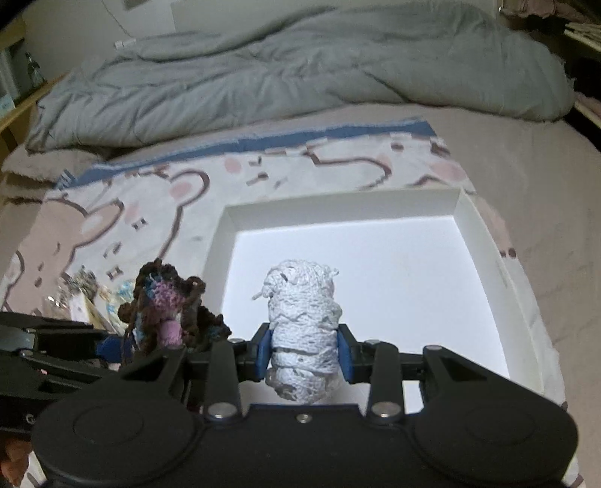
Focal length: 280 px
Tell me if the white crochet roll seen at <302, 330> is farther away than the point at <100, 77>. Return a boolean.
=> false
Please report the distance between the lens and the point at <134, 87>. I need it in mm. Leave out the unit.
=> 592
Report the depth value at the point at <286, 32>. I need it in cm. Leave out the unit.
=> 70.6
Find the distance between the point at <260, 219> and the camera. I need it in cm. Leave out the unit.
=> 36.4
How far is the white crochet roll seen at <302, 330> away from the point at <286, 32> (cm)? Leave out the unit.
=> 99.0
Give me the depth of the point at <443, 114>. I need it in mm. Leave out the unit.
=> 574
